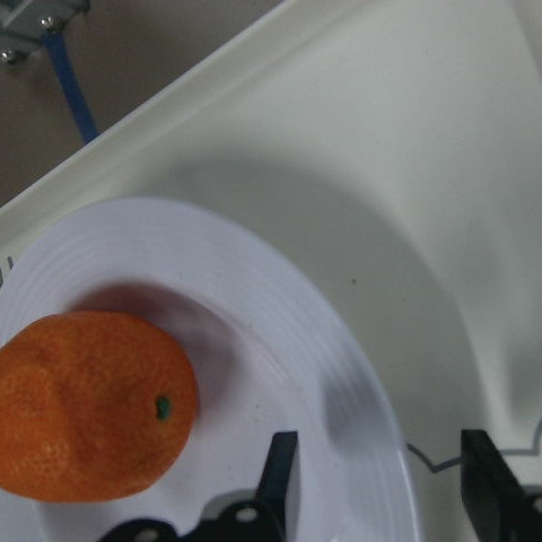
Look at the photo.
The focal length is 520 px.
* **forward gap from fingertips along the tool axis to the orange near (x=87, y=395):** 19 millimeters.
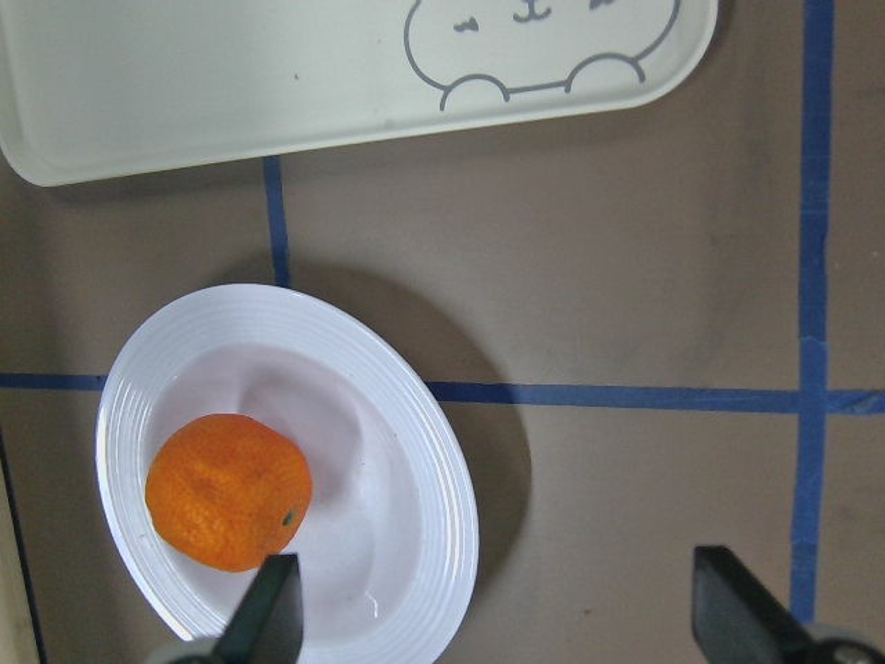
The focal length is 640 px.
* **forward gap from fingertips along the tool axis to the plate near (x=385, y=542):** 166 millimeters.
